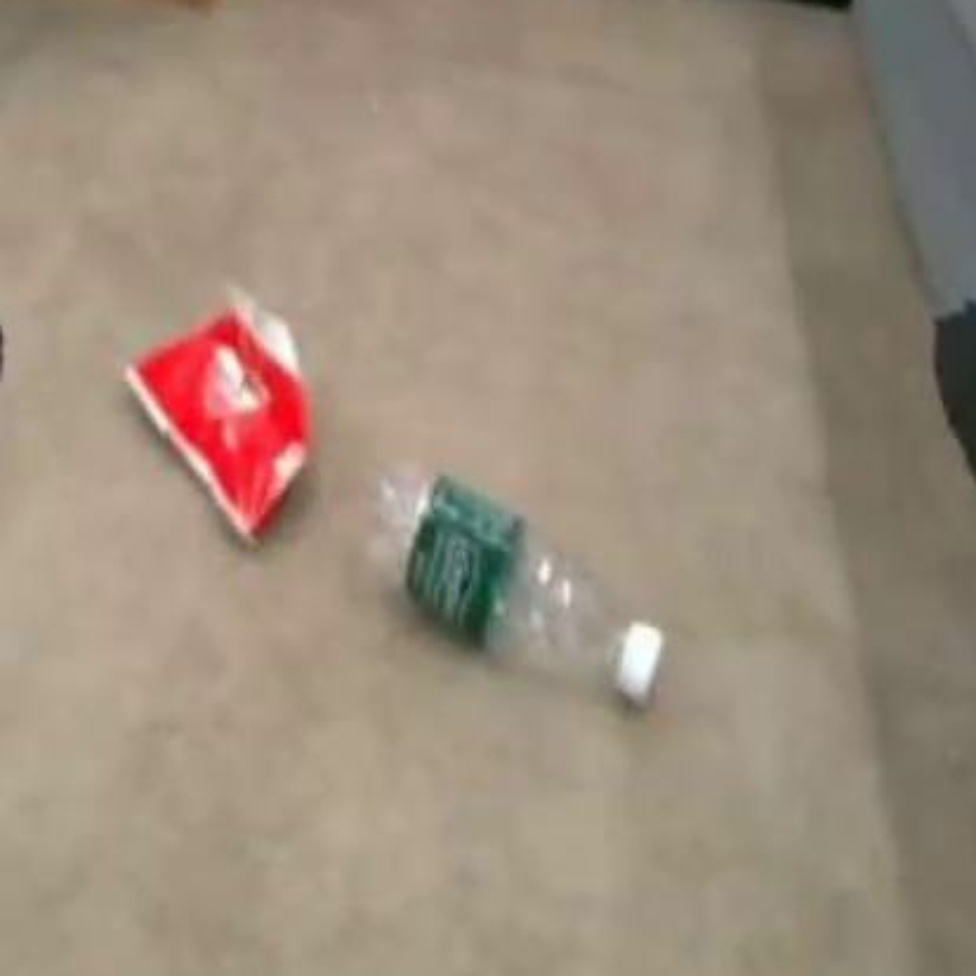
(1) How far should the jaws open to grab the green label at pixel (467, 536)?
[A] 10.2 cm [B] 3.3 cm [C] 5.8 cm
Solution: C
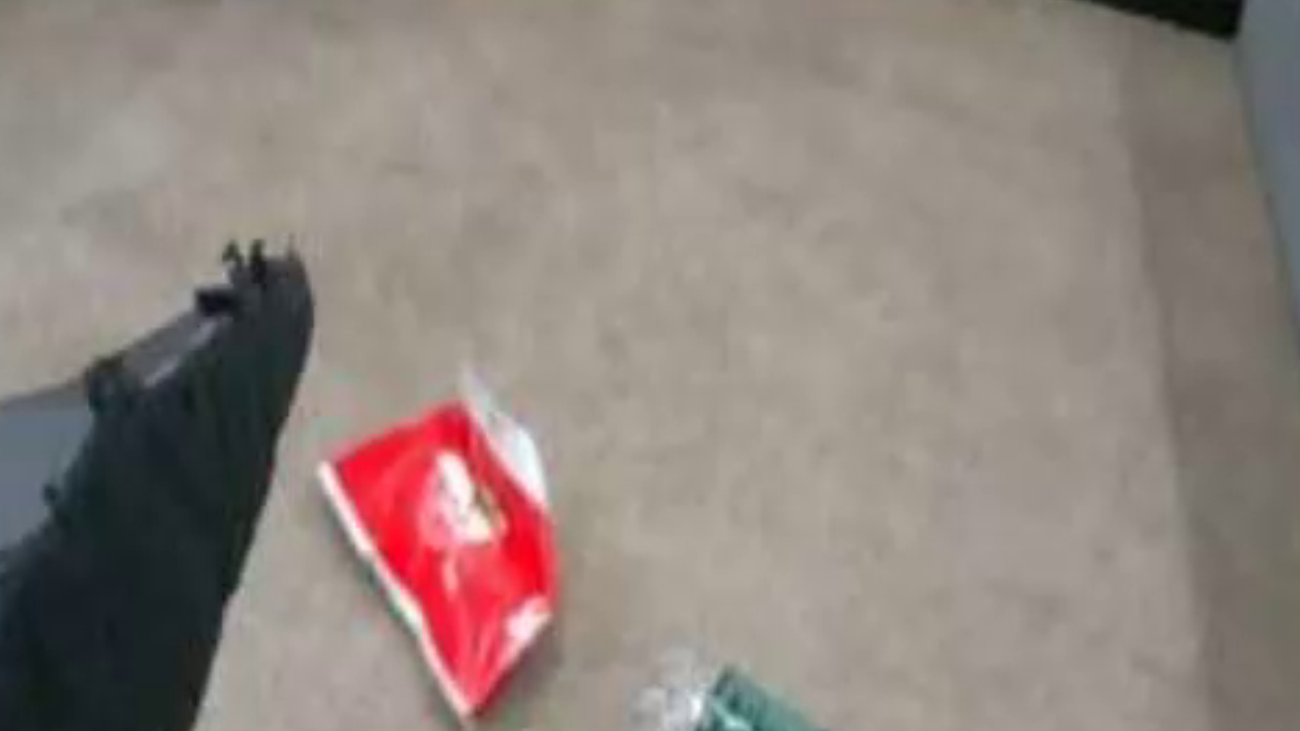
(2) How far should the jaws open to grab the red snack packet at pixel (445, 504)?
[A] 2.0 cm [B] 8.9 cm [C] 4.2 cm
Solution: B
